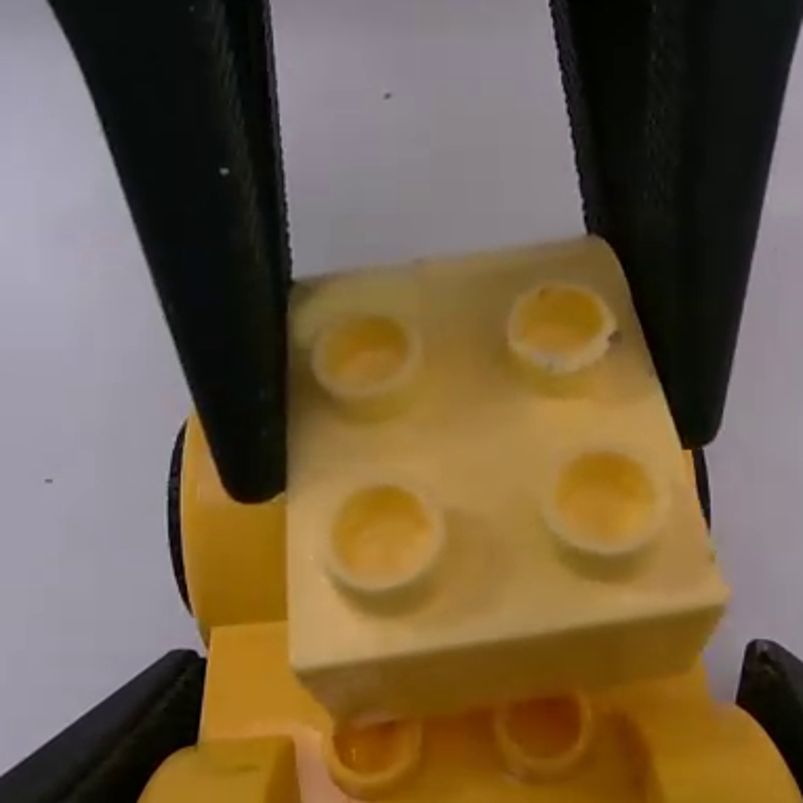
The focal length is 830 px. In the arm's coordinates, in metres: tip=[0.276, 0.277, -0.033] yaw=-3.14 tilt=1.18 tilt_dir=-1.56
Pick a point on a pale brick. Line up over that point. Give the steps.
Pale brick: at (478, 480)
Going straight down, the gripper lands at: (473, 694)
Gap right in the picture ≈ 0.001 m
Gap up in the picture ≈ 0.004 m
Picture right, in the arm's axes = (cos(yaw), sin(yaw)) = (cos(-3.14), sin(-3.14)) = (-1.000, -0.002)
Picture up, in the arm's axes = (-sin(yaw), cos(yaw)) = (0.002, -1.000)
Move = gap right · picture right + gap up · picture up = 0.001 · (-1.000, -0.002) + 0.004 · (0.002, -1.000) = (-0.001, -0.004) m
New position = tip + move = (0.276, 0.277) + (-0.001, -0.004) = (0.275, 0.273) m
Length of the move = √((-0.001)² + (-0.004)²) = 0.004 m
Lined up to begin with (within 0.02 m)? 0.004 < 0.02, so yes
